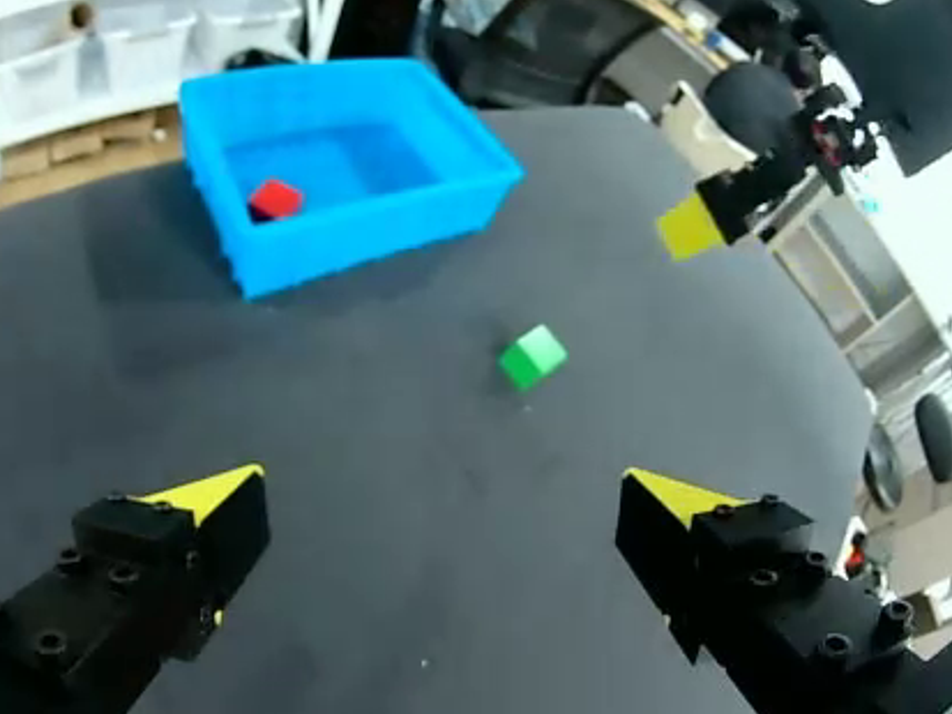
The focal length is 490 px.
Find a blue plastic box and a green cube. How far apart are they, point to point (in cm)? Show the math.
Blue plastic box: pixel (399, 169), depth: about 43.2 cm
Green cube: pixel (538, 353), depth: about 32.8 cm
Gap in the image plane: about 18.7 cm
Depth gap = 43.2 - 32.8 = 10.4 cm
Straight-line distance = sqrt(gap in the image plane^2 + depth gap^2) = sqrt(18.7^2 + 10.4^2) = 21.4 cm
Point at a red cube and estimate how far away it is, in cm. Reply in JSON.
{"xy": [275, 199], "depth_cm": 31.9}
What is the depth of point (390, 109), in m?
0.453
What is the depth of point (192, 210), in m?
0.325
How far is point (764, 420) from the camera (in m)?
0.434
